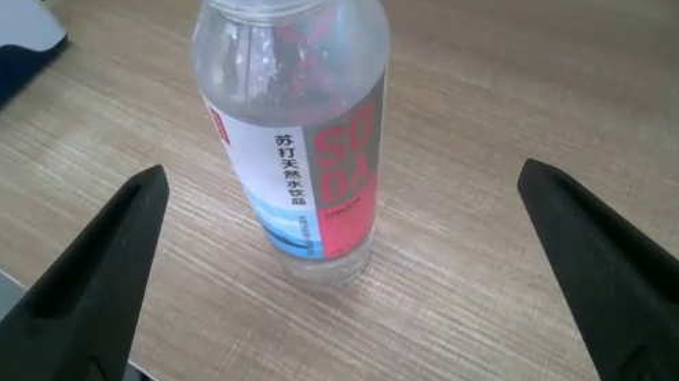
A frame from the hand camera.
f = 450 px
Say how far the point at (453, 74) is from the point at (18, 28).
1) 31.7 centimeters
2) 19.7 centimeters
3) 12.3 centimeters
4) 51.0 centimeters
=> 1)
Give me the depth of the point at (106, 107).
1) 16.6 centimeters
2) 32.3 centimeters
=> 2)
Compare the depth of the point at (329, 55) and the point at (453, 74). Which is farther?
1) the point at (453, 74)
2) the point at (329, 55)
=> 1)
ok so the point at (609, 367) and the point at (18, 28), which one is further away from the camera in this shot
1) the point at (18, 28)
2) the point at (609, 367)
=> 1)
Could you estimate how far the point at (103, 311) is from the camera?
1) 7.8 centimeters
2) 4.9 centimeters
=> 1)
